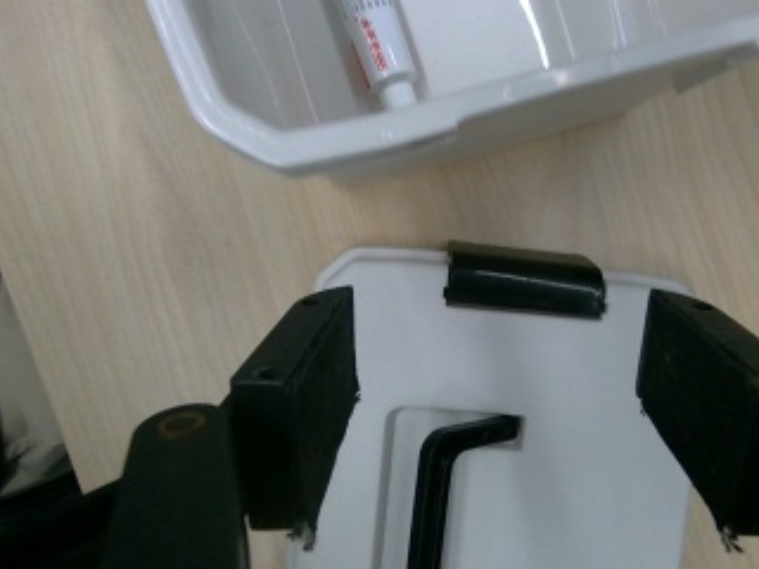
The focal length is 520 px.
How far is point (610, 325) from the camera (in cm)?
22.7
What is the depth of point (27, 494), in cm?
36.0
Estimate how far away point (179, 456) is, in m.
0.060
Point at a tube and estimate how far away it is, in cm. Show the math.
Position in the image: (383, 53)
Edge pixels: (358, 57), (405, 42)
Size in the image = sqrt((405 - 358)^2 + (57 - 42)^2) = 49 px
Actual size: about 2.0 cm
Depth = focal length * actual size / size in the image = 520 * 2.0 / 49 = 21.2 cm
